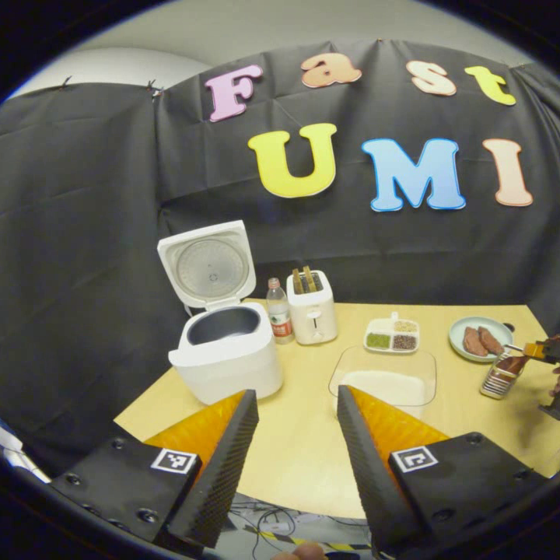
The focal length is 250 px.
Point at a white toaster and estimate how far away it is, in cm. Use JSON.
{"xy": [313, 309], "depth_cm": 75.4}
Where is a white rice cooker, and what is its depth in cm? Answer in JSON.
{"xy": [223, 358], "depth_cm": 49.3}
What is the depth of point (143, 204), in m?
1.061
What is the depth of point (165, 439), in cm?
7.9
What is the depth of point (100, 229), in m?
0.832
